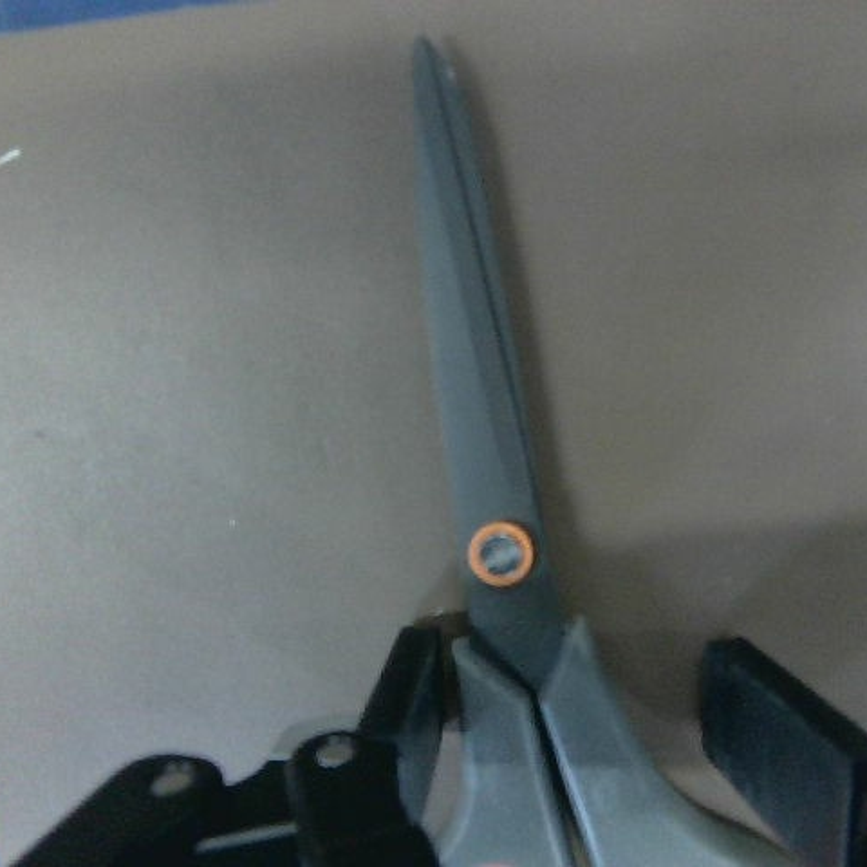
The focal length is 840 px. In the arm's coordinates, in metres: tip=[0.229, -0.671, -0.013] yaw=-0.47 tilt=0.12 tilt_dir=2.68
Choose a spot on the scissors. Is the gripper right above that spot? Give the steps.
Scissors: pixel (484, 454)
Going straight down, the gripper lands at: (569, 735)
Gap right in the image ≈ -0.012 m
Gap up in the image ≈ 0.058 m
Image right, in the arm's axes = (cos(yaw), sin(yaw)) = (cos(-0.47), sin(-0.47)) = (0.892, -0.453)
Image up, in the arm's axes = (-sin(yaw), cos(yaw)) = (0.453, 0.892)
Move = gap right × image right + gap up × image up = -0.012 × (0.892, -0.453) + 0.058 × (0.453, 0.892) = (0.016, 0.057) m
Goal = tip + move = (0.229, -0.671) + (0.016, 0.057) = (0.245, -0.614) m
Length of the move = √(0.016² + 0.057²) = 0.059 m
Lined up (within 0.02 m)? 0.059 ≥ 0.02, so no
